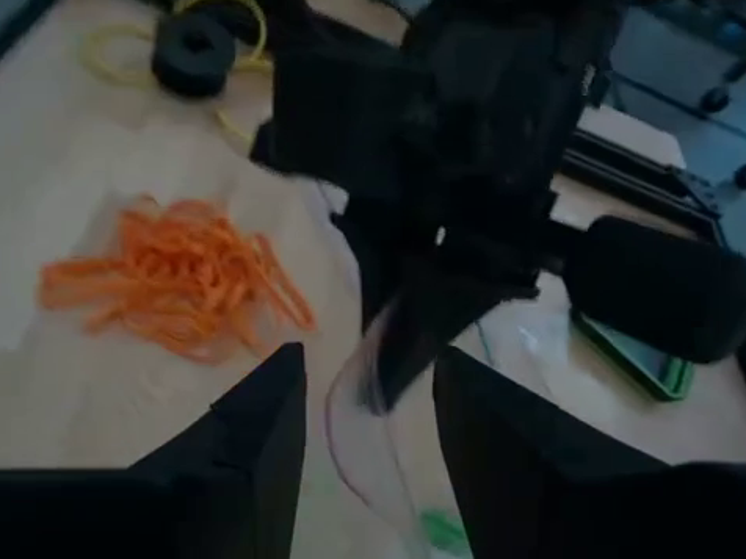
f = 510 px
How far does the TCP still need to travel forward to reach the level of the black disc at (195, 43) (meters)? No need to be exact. 0.37 meters
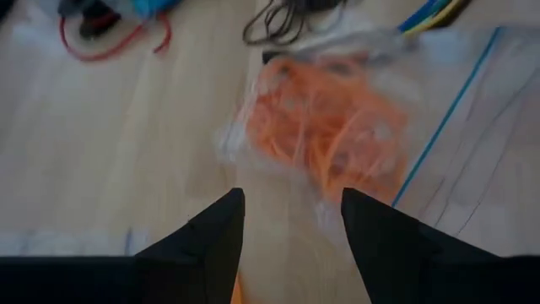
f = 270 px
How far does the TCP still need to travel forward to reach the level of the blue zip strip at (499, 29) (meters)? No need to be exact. 0.13 meters
